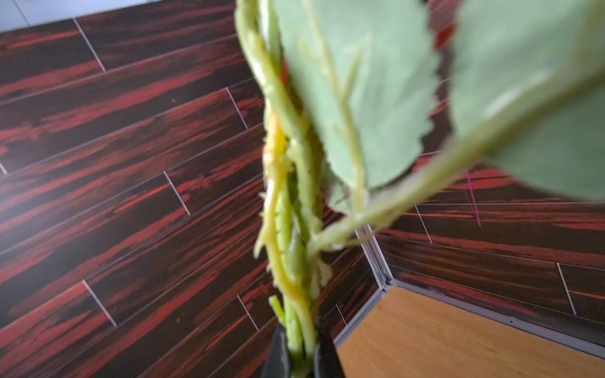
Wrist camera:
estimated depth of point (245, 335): 64.2cm.
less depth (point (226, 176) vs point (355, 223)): Point (355, 223).
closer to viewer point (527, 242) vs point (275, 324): Point (527, 242).
